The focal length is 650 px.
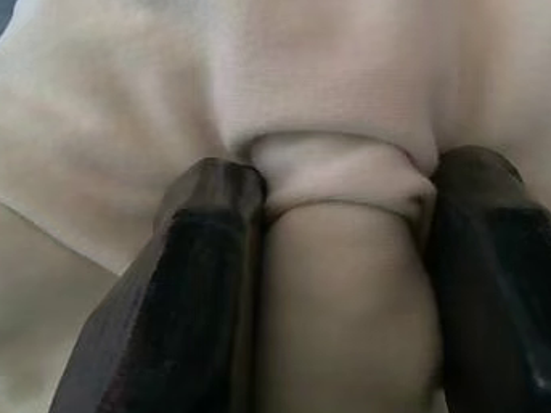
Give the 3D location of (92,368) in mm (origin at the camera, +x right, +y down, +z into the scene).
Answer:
(-17, 15, 64)

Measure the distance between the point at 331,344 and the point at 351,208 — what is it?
0.65 inches

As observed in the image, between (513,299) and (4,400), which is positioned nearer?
(513,299)

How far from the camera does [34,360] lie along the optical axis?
0.100 metres

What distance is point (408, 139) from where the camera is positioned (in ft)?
0.277

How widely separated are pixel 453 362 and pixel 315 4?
49mm

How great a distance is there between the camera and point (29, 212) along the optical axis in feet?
0.322

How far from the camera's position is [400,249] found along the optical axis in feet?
0.266

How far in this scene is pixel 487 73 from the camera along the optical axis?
3.69 inches

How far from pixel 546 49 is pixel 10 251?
0.278 ft

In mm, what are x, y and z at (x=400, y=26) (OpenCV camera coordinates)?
(17, -24, 87)

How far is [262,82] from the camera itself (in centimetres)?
8.6

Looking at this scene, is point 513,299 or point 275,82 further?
point 275,82

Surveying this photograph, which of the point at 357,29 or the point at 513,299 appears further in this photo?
the point at 357,29

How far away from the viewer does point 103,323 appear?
0.222 ft

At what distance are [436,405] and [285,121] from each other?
0.040 m

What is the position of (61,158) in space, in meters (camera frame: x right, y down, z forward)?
(-0.031, -0.007, 0.097)

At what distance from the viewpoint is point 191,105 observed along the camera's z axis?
9.2cm

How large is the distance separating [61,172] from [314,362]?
0.155 ft

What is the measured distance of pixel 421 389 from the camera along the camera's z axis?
0.079 meters

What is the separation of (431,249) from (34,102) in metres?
0.061
